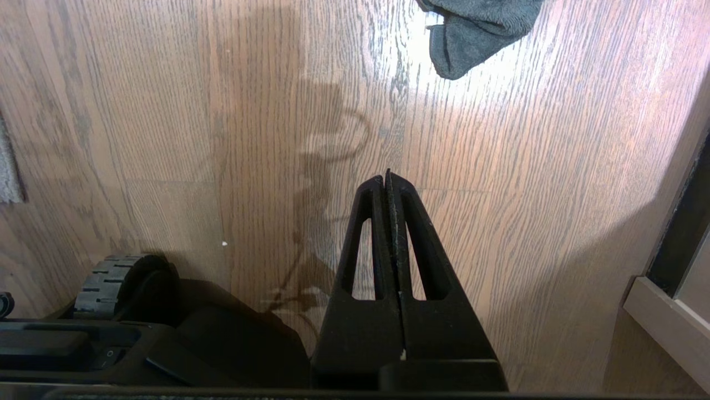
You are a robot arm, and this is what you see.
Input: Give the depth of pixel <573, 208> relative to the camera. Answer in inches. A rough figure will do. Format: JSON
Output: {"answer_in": 20}
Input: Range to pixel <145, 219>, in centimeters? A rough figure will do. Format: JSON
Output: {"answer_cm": 52}
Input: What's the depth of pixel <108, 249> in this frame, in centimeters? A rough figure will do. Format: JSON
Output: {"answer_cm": 54}
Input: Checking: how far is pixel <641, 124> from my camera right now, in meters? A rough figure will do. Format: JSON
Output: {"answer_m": 0.45}
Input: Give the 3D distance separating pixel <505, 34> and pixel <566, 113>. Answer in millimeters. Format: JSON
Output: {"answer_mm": 147}
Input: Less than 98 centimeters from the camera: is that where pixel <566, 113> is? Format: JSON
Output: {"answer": true}
